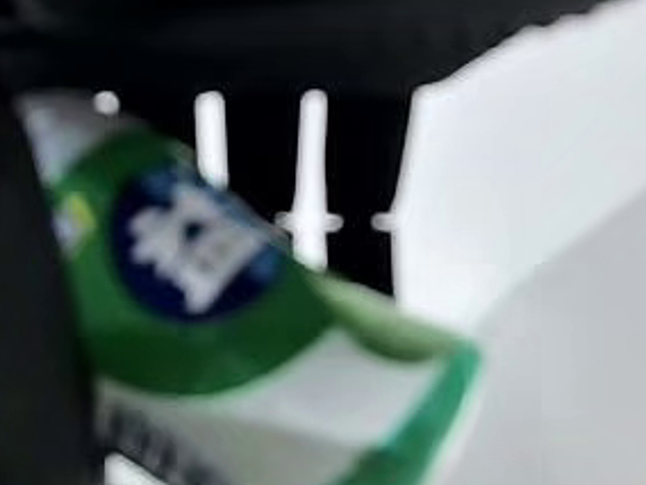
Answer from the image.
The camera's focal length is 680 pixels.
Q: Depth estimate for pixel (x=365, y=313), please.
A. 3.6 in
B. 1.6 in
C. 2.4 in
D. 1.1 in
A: A.
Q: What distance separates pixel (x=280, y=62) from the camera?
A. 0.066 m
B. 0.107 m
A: A.
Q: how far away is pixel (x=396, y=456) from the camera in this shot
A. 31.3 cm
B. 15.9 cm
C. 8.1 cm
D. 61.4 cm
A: C.
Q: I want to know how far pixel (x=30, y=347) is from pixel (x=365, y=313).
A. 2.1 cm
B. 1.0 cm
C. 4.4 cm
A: C.
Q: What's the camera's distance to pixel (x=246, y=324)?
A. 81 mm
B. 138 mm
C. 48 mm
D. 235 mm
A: A.
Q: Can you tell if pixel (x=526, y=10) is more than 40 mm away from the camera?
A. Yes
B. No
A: A.
